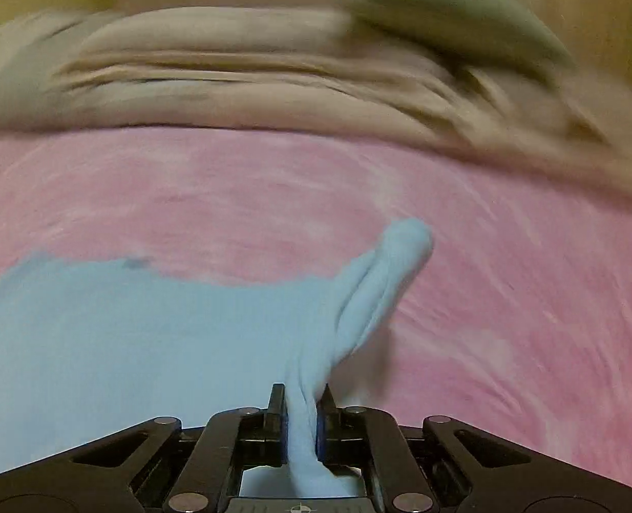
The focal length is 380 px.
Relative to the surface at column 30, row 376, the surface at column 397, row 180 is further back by twenty-seven centimetres.
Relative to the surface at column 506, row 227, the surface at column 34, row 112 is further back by fourteen centimetres.
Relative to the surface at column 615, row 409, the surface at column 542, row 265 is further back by fifteen centimetres.
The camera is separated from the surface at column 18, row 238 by thirty-six centimetres.
